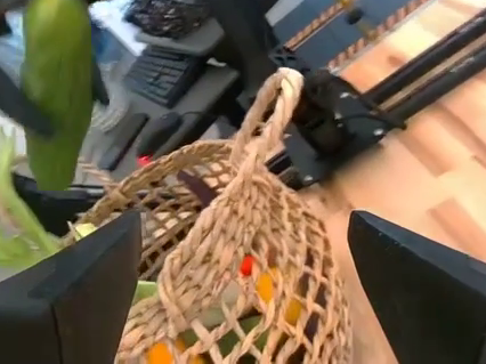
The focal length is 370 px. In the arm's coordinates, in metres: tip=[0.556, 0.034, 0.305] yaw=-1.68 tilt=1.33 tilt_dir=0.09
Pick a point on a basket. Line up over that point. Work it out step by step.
Basket: at (237, 255)
Going straight down, the gripper lands: below the picture
Gap right in the picture ~ -0.088 m
Gap up in the picture ~ 0.101 m
Picture right, in the arm's axes = (cos(yaw), sin(yaw)) = (cos(-1.68), sin(-1.68)) = (-0.109, -0.994)
Picture up, in the arm's axes = (-sin(yaw), cos(yaw)) = (0.994, -0.109)
Move = gap right * picture right + gap up * picture up = -0.088 * (-0.109, -0.994) + 0.101 * (0.994, -0.109) = (0.110, 0.076) m
Target = tip + move = (0.556, 0.034) + (0.110, 0.076) = (0.666, 0.110) m
Distance to move = sqrt(0.110**2 + 0.076**2) = 0.134 m
Already lined up (within 0.02 m)? 0.134 >= 0.02, so no
